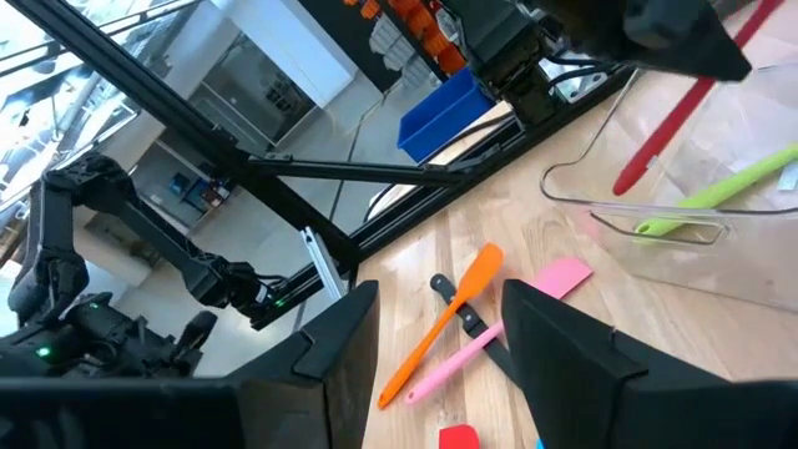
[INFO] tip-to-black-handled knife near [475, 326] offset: Right 6 cm; down 17 cm; forward 24 cm.
